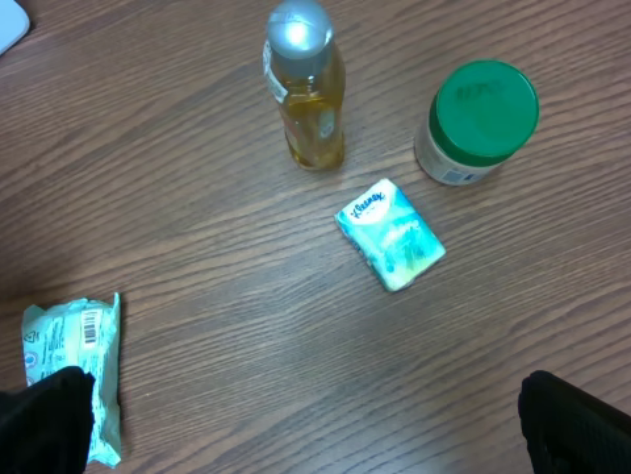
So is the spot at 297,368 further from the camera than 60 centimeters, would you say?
no
